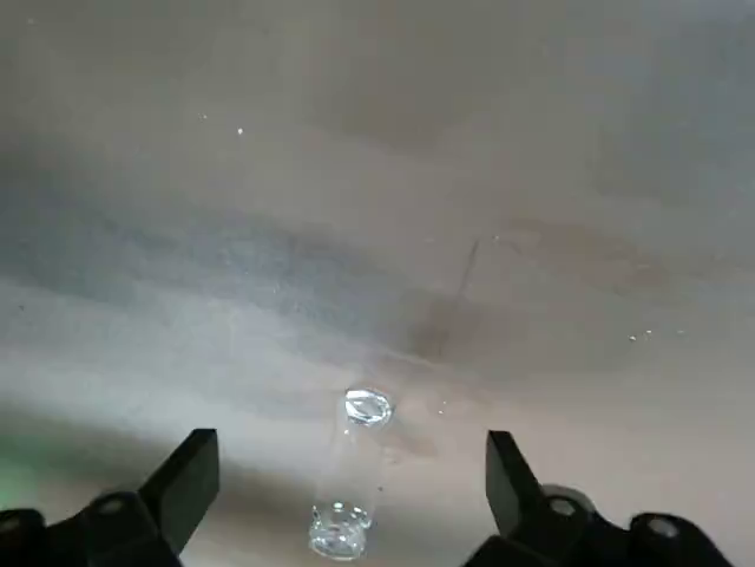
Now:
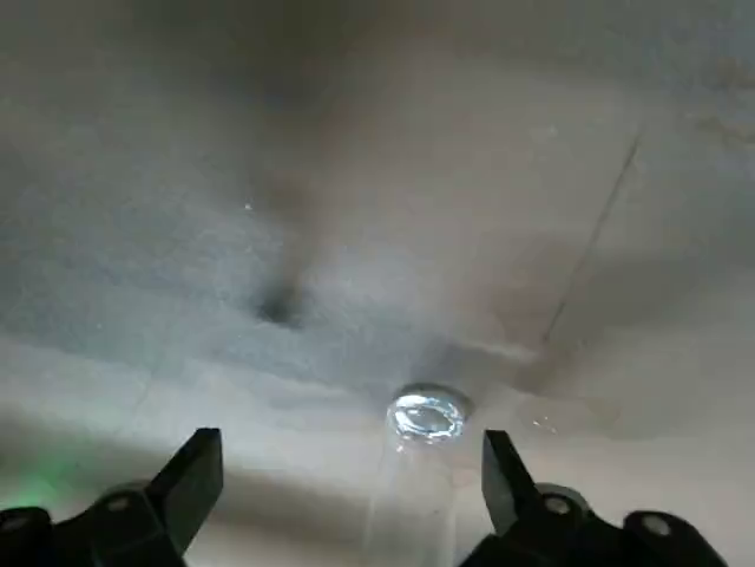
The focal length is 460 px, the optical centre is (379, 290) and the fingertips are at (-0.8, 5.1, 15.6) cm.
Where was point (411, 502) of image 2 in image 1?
[355, 479]
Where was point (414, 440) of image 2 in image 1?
[357, 423]
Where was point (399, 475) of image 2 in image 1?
[345, 454]
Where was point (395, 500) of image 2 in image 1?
[343, 477]
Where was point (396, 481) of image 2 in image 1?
[343, 459]
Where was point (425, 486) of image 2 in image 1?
[364, 463]
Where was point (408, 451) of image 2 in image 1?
[351, 433]
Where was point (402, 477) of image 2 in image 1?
[347, 456]
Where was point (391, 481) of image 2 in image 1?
[338, 459]
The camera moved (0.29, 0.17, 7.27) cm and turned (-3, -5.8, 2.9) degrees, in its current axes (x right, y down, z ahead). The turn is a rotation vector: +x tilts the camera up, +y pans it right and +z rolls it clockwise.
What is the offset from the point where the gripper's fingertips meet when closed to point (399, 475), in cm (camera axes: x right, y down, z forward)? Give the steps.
Same point in image 1: (345, 454)
Lens distortion: small
Without the rotation = (345, 454) rotated by (3, 5.8, -2.9) degrees = (399, 427)
Shift in y = 427 - 475 = -48 px
Pixels from centre = 427 - 290 = 137 px
Depth = (focal length × move down - pixels from centre × move ahead) / shift = (460 × 0.17 - 137 × 7.27) / (-48) = (78.2 - 995.99) / (-48) = -917.79 / (-48) = 19.1 cm
Right of the camera = (x - centre x) × depth / focal length = (399 - 379) × 19.1 / 460 = 0.8 cm
Down from the camera = (y - centre y) × depth / focal length = (475 - 290) × 19.1 / 460 = 7.7 cm
Offset = (right, down, depth) - fingertips = (0.8, 7.7, 19.1) - (-0.8, 5.1, 15.6) = (1.6, 2.6, 3.5) cm
Is that point where the fingertips would close? no
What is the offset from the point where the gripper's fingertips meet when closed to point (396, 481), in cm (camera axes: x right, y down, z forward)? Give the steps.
Same point in image 1: (343, 459)
Lens distortion: small
Without the rotation = (343, 459) rotated by (3, 5.8, -2.9) degrees = (398, 432)
Shift in y = 432 - 481 = -49 px
Pixels from centre = 432 - 290 = 142 px
Depth = (focal length × move down - pixels from centre × move ahead) / shift = (460 × 0.17 - 142 × 7.27) / (-49) = (78.2 - 1032.34) / (-49) = -954.14 / (-49) = 19.5 cm
Right of the camera = (x - centre x) × depth / focal length = (396 - 379) × 19.5 / 460 = 0.7 cm
Down from the camera = (y - centre y) × depth / focal length = (481 - 290) × 19.5 / 460 = 8.1 cm
Offset = (right, down, depth) - fingertips = (0.7, 8.1, 19.5) - (-0.8, 5.1, 15.6) = (1.5, 3.0, 3.9) cm
Is that point where the fingertips would close? no
